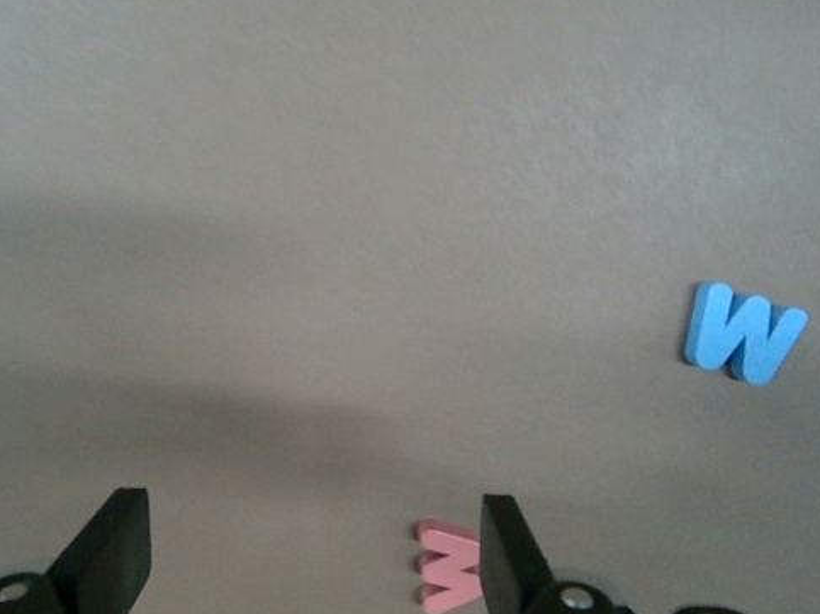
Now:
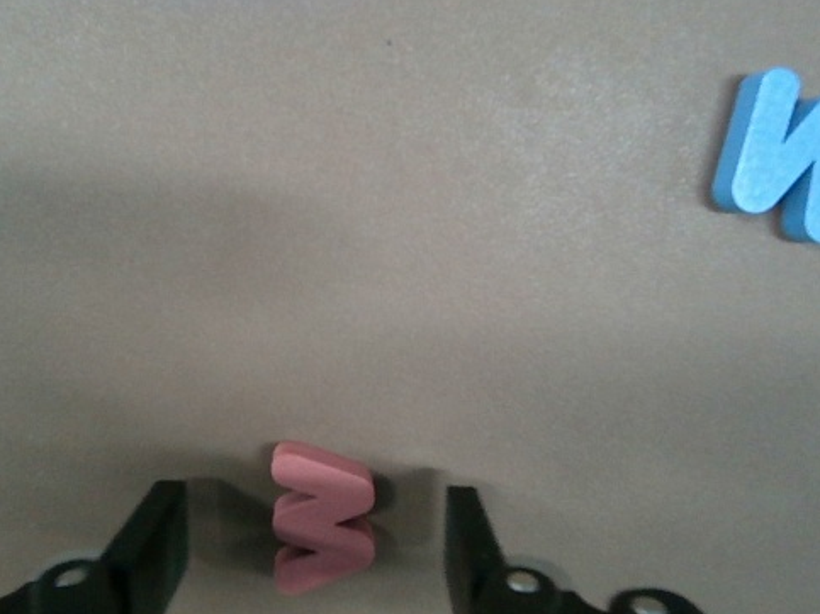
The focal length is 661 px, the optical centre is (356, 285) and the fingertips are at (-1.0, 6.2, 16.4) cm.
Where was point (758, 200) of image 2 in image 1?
[712, 362]
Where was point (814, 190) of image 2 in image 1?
[747, 353]
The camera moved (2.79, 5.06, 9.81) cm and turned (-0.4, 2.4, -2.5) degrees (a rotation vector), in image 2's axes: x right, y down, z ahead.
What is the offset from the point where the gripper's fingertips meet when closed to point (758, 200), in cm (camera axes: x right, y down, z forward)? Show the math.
In image 1: (712, 362)
Lens distortion: small
With the camera's turn undone = (712, 362) rotated by (0.4, -2.4, 2.5) degrees = (673, 370)
Shift in y = 370 - 200 = 170 px
Pixels from centre = 370 - 285 = 85 px
Depth = (focal length * move down - pixels from centre * move ahead) / shift = (661 * 5.06 - 85 * 9.81) / 170 = (3344.66 - 833.85) / 170 = 2510.81 / 170 = 14.8 cm
Right of the camera = (x - centre x) * depth / focal length = (758 - 356) * 14.8 / 661 = 9.0 cm
Down from the camera = (y - centre y) * depth / focal length = (200 - 285) * 14.8 / 661 = -1.9 cm
Offset = (right, down, depth) - fingertips = (9.0, -1.9, 14.8) - (-1.0, 6.2, 16.4) = (10.0, -8.1, -1.6) cm
Between the fingers? no
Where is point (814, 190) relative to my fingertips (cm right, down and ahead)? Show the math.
In image 1: (747, 353)
Lens distortion: small
With the camera's turn undone = (747, 353) rotated by (0.4, -2.4, 2.5) degrees = (707, 363)
Shift in y = 363 - 190 = 173 px
Pixels from centre = 363 - 285 = 78 px
Depth = (focal length * move down - pixels from centre * move ahead) / shift = (661 * 5.06 - 78 * 9.81) / 173 = (3344.66 - 765.18) / 173 = 2579.48 / 173 = 14.9 cm
Right of the camera = (x - centre x) * depth / focal length = (814 - 356) * 14.9 / 661 = 10.3 cm
Down from the camera = (y - centre y) * depth / focal length = (190 - 285) * 14.9 / 661 = -2.1 cm
Offset = (right, down, depth) - fingertips = (10.3, -2.1, 14.9) - (-1.0, 6.2, 16.4) = (11.3, -8.3, -1.5) cm
Between the fingers? no
